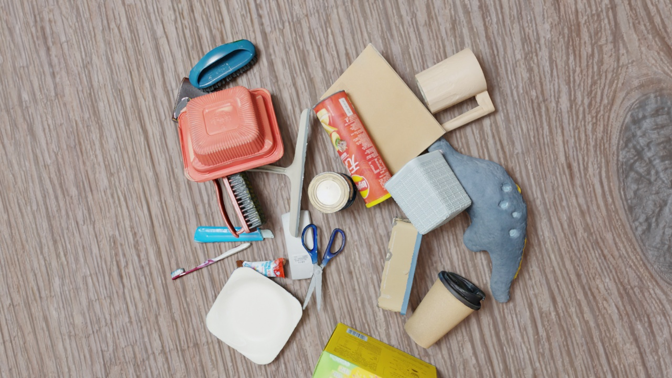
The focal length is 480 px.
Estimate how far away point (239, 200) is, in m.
0.881
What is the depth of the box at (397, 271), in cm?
88.6
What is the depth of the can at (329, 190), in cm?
89.0
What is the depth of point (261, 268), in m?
0.948
